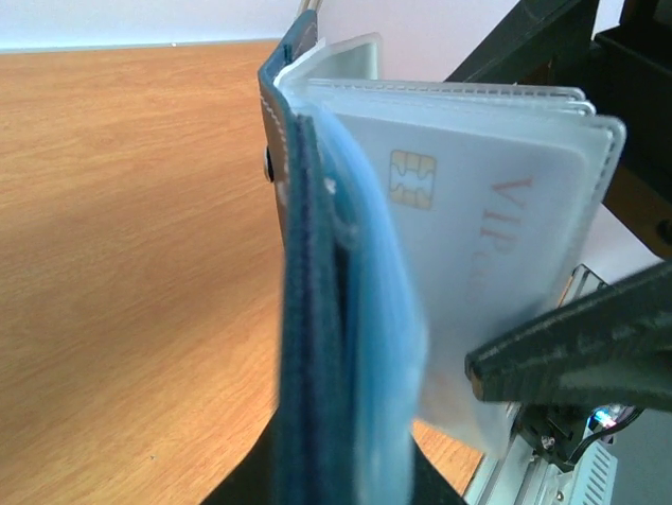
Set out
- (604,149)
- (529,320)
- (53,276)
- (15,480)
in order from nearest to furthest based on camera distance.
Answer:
(604,149)
(529,320)
(15,480)
(53,276)

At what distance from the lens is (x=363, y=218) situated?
7.9 centimetres

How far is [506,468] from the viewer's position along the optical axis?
41.0 cm

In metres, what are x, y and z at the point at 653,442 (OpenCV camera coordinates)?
(0.391, 0.234, 0.511)

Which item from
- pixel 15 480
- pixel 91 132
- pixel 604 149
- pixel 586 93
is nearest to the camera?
pixel 604 149

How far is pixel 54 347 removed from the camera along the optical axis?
31.7cm

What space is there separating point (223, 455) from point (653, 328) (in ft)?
1.04

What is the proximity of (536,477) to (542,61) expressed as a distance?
0.43 meters

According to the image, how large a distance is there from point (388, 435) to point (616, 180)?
0.394 feet

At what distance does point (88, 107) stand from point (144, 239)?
21.2 centimetres

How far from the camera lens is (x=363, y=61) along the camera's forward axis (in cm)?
10.5

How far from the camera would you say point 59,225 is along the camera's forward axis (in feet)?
1.26

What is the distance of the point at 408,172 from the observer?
8.1cm

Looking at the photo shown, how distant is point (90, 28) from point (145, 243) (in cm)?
38.0

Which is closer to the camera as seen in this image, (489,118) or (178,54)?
(489,118)

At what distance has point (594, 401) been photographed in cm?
8.9

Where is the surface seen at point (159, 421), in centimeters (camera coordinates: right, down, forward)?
(-13.5, 12.9, 31.4)

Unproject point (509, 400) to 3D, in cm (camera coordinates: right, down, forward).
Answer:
(3.6, 3.1, 8.7)

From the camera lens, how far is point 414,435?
395mm

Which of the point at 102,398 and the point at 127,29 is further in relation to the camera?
the point at 127,29

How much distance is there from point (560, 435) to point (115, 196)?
53.5 cm

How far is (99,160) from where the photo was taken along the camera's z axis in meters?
0.45

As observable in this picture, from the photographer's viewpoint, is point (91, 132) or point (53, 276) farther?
point (91, 132)
